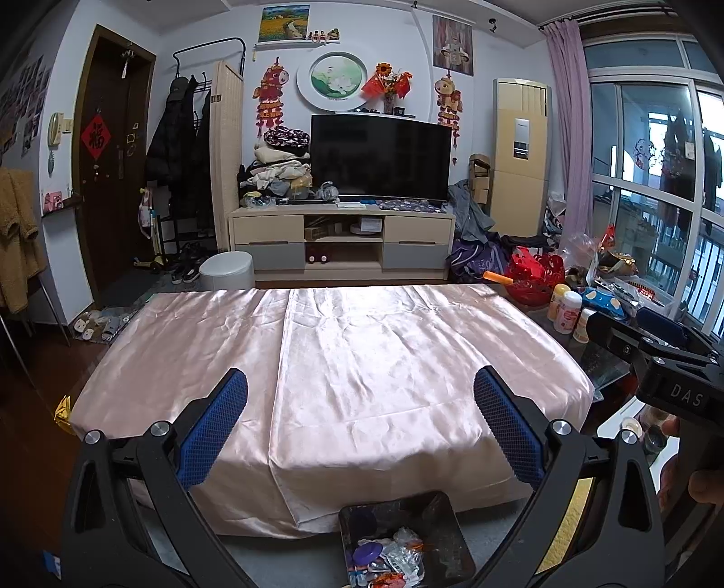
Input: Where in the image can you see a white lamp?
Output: not in the image
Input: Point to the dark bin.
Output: <435, 511>
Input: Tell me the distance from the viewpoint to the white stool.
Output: 4.3 ft
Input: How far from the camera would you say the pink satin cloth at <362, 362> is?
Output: 1.6 ft
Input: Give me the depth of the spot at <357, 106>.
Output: 6.1 ft
